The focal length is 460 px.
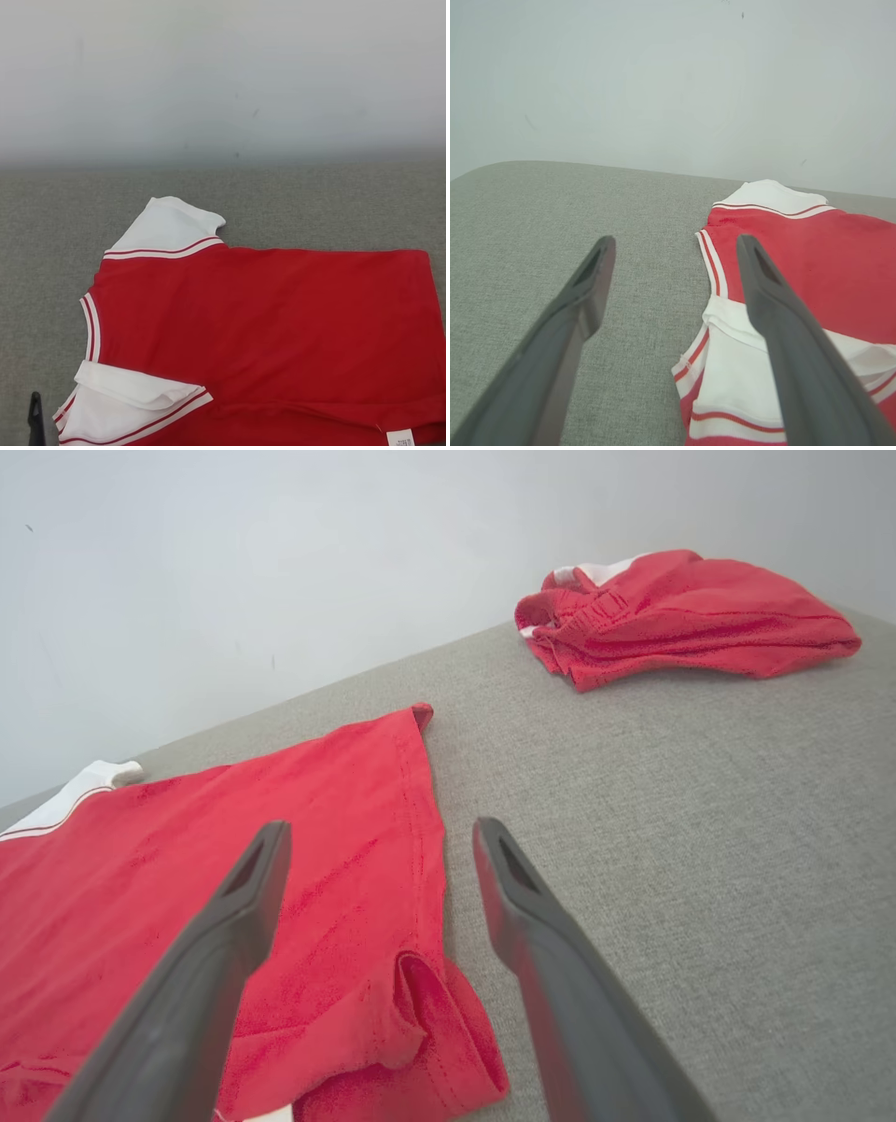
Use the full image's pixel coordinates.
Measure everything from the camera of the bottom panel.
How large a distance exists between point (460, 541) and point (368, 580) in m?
0.120

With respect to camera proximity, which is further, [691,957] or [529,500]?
[529,500]

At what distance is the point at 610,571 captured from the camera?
397mm

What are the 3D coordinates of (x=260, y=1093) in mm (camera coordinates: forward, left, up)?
(142, 63, -105)

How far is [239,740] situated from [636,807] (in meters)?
0.317

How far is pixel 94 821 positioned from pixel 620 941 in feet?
1.158

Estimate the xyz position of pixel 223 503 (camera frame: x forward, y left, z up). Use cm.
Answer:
(51.3, 25.5, 32.1)

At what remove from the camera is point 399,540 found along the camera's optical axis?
56.6 cm

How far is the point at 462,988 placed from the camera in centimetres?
15.6

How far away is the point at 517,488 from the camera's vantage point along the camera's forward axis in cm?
56.0

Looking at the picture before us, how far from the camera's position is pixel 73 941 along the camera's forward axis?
222 mm

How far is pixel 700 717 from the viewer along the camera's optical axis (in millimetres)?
260

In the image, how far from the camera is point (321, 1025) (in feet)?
0.500

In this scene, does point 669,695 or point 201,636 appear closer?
point 669,695

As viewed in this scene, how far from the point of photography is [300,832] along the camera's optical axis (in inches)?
9.86

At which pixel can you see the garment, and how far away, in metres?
[174, 889], 0.236 metres

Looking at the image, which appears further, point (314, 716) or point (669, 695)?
point (314, 716)

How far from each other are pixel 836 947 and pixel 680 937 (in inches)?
1.82
